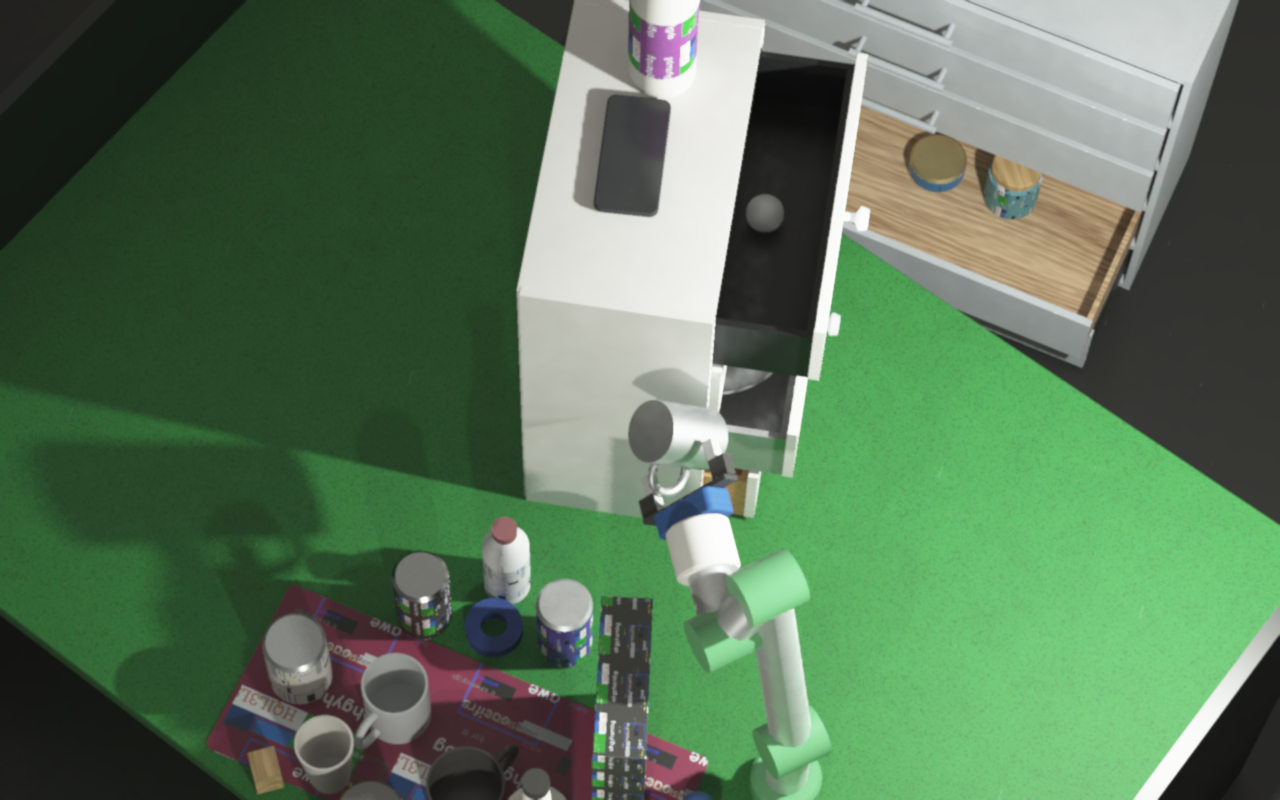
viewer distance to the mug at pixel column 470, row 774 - 4.0 metres
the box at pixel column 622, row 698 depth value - 3.7 metres
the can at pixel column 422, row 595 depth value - 3.9 metres
